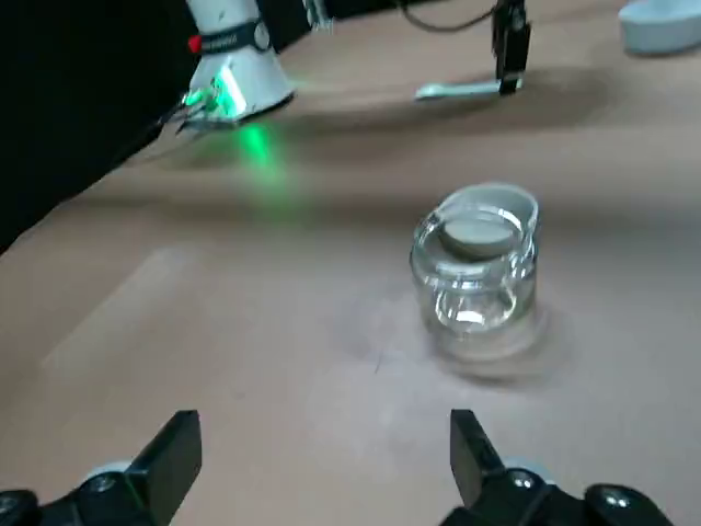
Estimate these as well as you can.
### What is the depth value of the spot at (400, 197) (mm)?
458

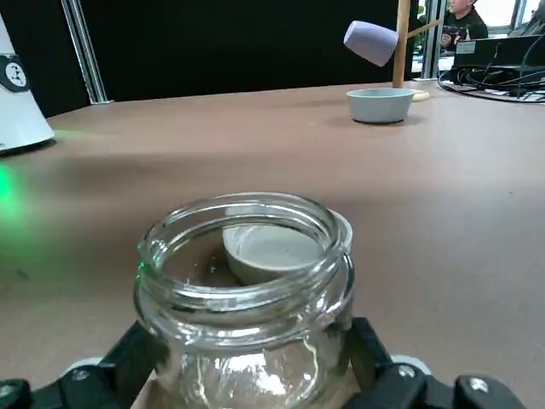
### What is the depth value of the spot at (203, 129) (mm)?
630

